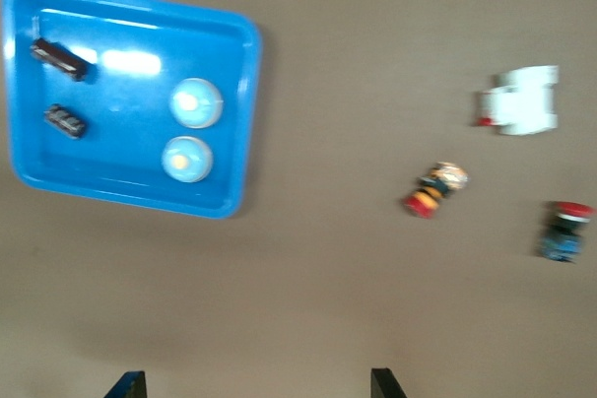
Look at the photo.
### Give the two-axis move, ignoring depth, that centers the gripper on the tray at pixel (234, 203).
left by 0.056 m, up by 0.065 m

### Robot, how far forward along the gripper's pointing direction is the tray at pixel (234, 203) from your fingertips?
0.381 m

